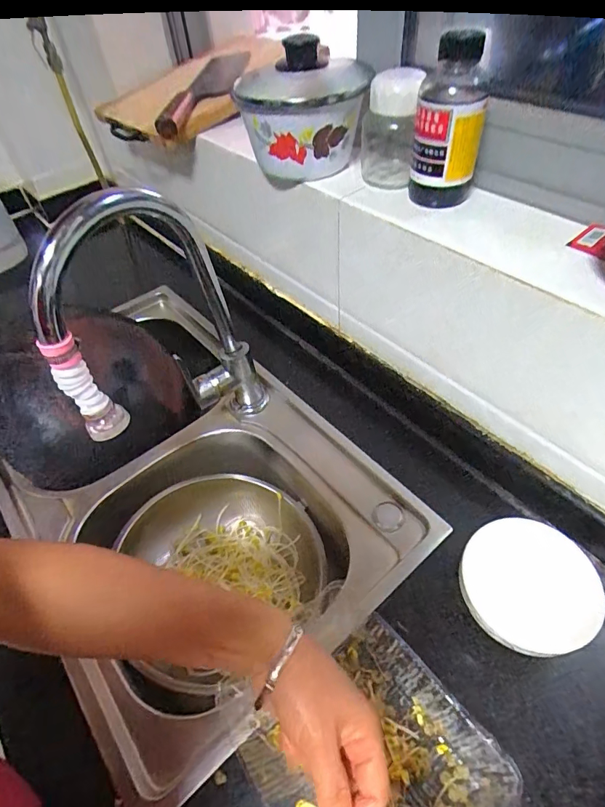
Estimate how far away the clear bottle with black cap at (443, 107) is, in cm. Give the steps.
Edge pixels: (462, 28), (437, 208)
Actual size ≈ 18.1 cm
Size in pixels = sqrt((462 - 437)^2 + (208 - 28)^2) = 182 px
Focal length ≈ 440 px
Distance = focal length * actual size / size in pixels = 440 * 18.1 / 182 = 43.8 cm
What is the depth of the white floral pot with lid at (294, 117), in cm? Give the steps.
Edge pixels: (303, 32), (303, 182)
Actual size ≈ 18.0 cm
Size in pixels = 182 - 32 = 150 px
Distance = focal length * actual size / size in pixels = 440 * 18.0 / 150 = 52.8 cm
